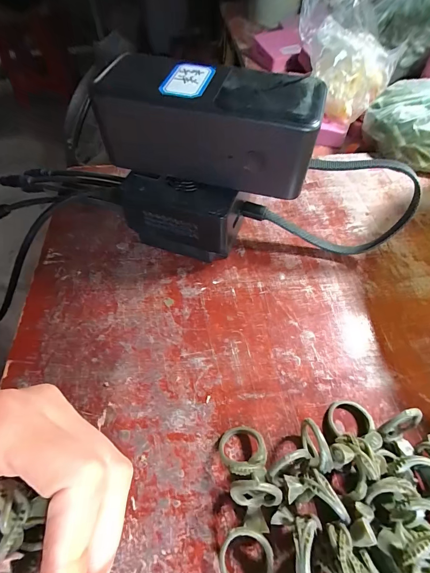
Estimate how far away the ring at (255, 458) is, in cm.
15.1
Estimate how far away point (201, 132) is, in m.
0.157
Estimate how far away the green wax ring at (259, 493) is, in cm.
13.7
